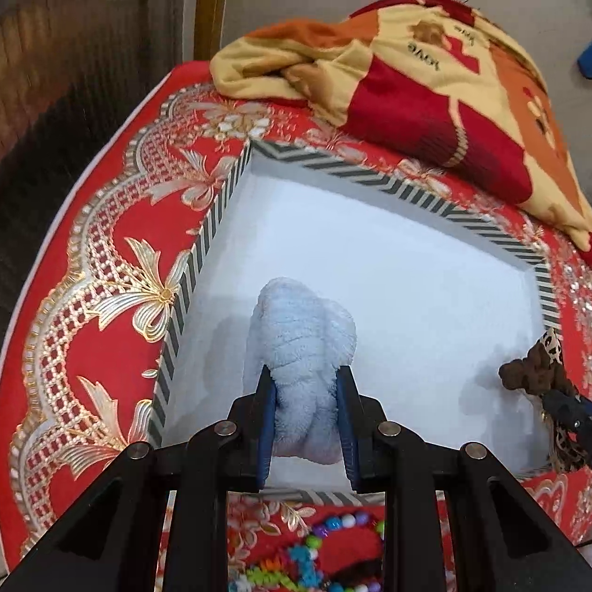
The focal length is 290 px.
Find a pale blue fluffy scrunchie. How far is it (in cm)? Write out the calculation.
Pixel: (304, 338)
Edge pixels: (286, 457), (308, 287)
Size in pixels = √((308 − 286)² + (457 − 287)²) = 171 px
Actual size ≈ 7.4 cm
Distance from the camera = focal length × actual size ÷ size in pixels = 290 × 7.4 ÷ 171 = 12.5 cm
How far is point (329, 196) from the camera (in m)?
0.23
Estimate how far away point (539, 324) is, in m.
0.23
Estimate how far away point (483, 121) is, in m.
0.27
